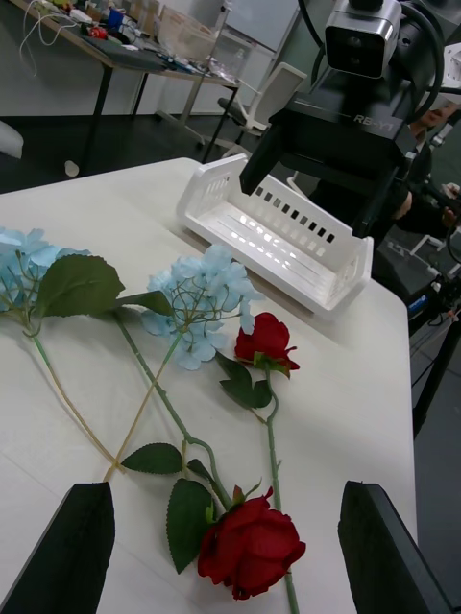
Q1. Given the spot at (x=206, y=110) and the blue flower at (x=201, y=297), return the one closer to the camera.
A1. blue flower at (x=201, y=297)

Q2. From where this photo was taken, how far away is the spot at (x=298, y=584) (mm)? Digits only.
A2. 342

Q3. Give me the range from the camera to the spot at (x=333, y=160). Answer in mm. Digits only.
A3. 326

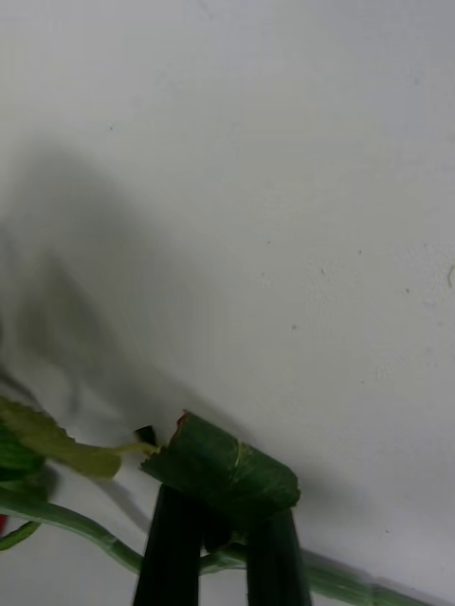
Q4. From where this photo was taken, how far away is the spot at (x=332, y=392) (mm)? Digits only.
A4. 95

Q5. Give me the range from the camera to the spot at (x=136, y=107). Answer in mm. Digits only.
A5. 88

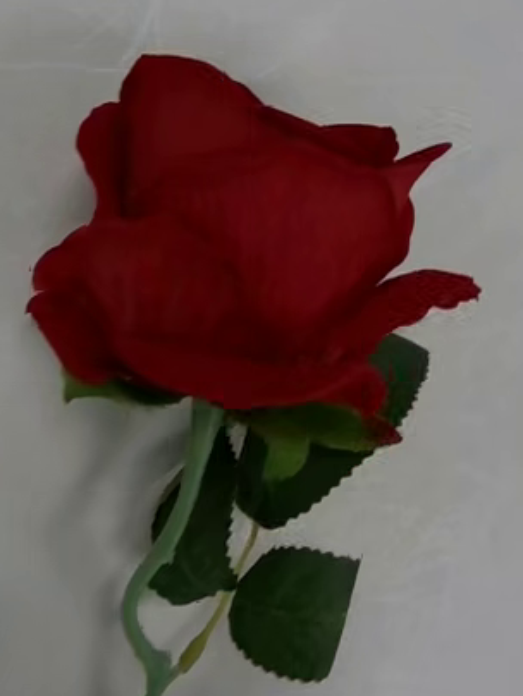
Q6. From where this photo was taken, how far away is the spot at (x=360, y=677) (mm)? Digits only.
A6. 225

Q7. Give me the range from the camera to the spot at (x=171, y=691). Answer in mm. Digits only.
A7. 203

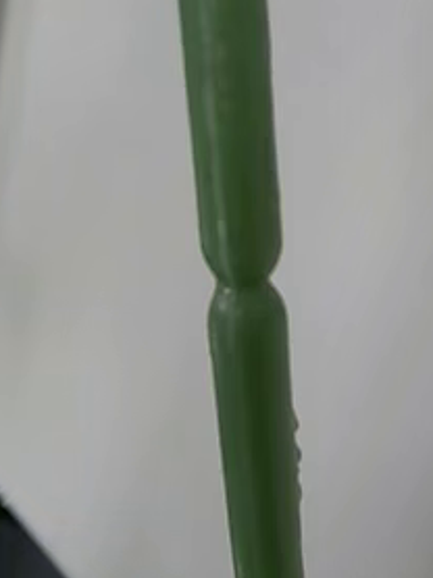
Q8. From where this photo was taken, how far away is the spot at (x=44, y=165) (mm)? Digits only.
A8. 546

Q9. Give me the range from the camera to the spot at (x=323, y=356). Answer in mm. Digits only.
A9. 336

